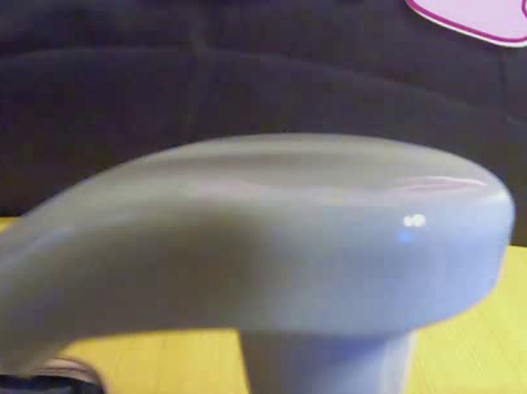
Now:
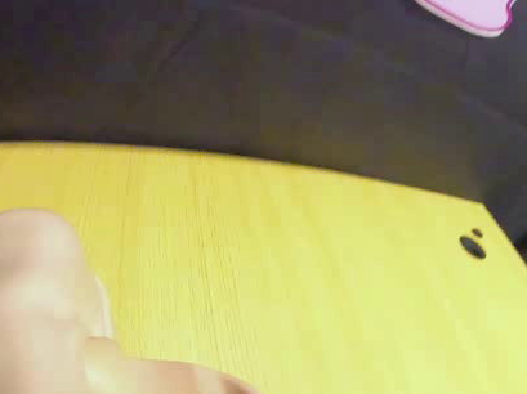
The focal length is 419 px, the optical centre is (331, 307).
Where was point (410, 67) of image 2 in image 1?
[447, 97]
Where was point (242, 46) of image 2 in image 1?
[272, 97]
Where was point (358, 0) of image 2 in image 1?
[367, 28]
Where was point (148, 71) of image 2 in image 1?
[190, 130]
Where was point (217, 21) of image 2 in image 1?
[238, 73]
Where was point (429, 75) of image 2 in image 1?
[470, 103]
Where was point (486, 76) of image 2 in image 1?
out of view
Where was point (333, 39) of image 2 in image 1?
[357, 77]
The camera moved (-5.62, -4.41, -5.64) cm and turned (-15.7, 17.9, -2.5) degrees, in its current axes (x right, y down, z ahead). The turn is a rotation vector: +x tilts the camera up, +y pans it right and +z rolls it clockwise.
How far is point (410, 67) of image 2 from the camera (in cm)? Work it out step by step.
Match in image 1: (447, 97)
Lens distortion: too large to triangulate
Depth ≈ 34.9 cm
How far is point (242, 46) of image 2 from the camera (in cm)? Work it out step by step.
Match in image 1: (272, 97)
Lens distortion: too large to triangulate
Depth ≈ 28.9 cm
